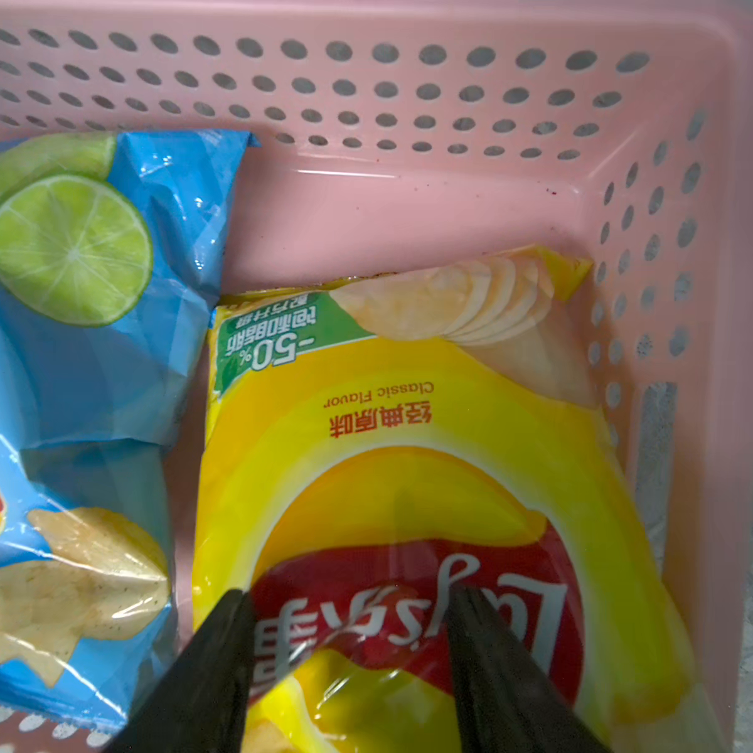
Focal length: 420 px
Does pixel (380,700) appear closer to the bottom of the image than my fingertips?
yes
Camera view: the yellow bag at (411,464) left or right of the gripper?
right
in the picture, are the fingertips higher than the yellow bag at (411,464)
no
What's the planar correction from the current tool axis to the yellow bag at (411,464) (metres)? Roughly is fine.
0.02 to the right / 0.02 up
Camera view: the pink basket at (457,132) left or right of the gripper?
right
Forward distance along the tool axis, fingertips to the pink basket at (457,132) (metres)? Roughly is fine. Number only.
0.12
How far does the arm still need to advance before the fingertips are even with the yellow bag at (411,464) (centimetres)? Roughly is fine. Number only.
2
